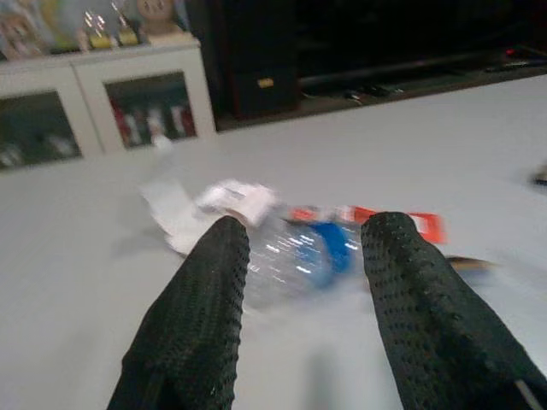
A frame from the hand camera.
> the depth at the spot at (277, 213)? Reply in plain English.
It's 0.424m away.
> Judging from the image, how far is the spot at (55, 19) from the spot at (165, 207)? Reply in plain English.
Roughly 1.106m in a straight line.
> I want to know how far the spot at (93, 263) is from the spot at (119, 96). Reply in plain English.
Straight line: 0.843m.
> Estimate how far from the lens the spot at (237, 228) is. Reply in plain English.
The camera is 0.092m from the spot at (237, 228).
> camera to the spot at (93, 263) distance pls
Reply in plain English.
0.363m from the camera.
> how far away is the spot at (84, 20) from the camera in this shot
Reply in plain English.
Around 1.144m.
